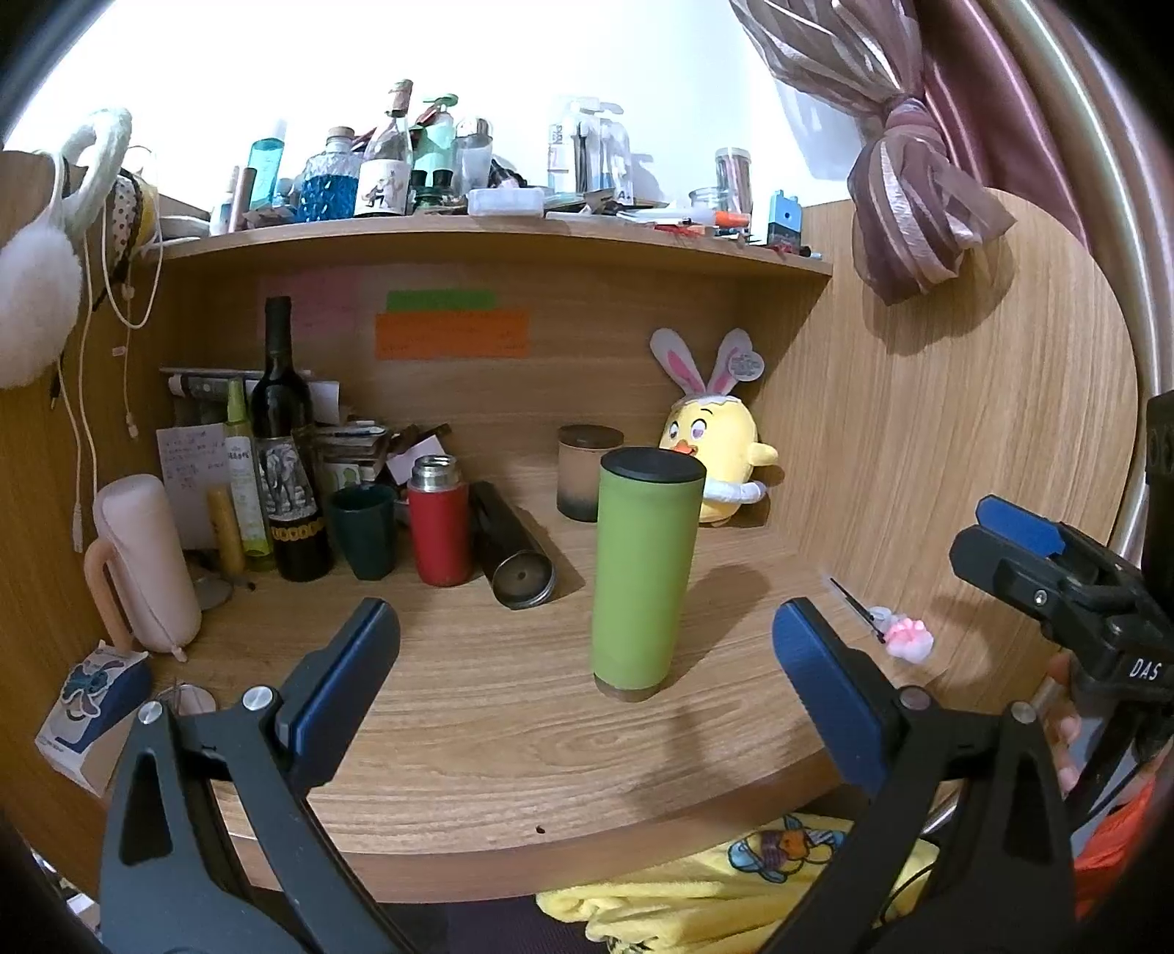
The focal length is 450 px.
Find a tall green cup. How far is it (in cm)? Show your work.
Location: (640, 569)
Opposite edges: (595, 565), (687, 582)
Apparent span = sqrt((687 - 595)^2 + (582 - 565)^2) = 94 px
Physical span: about 6.1 cm
Depth = focal length * physical span / apparent span = 450 * 6.1 / 94 = 29.2 cm
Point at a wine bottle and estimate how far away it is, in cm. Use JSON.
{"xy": [287, 456], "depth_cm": 36.5}
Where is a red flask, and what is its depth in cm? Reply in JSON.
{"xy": [439, 522], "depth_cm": 41.2}
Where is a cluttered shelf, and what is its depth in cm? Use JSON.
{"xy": [500, 235], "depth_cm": 36.3}
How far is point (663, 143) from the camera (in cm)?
55.4
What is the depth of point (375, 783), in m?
0.210
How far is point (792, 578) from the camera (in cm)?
47.9
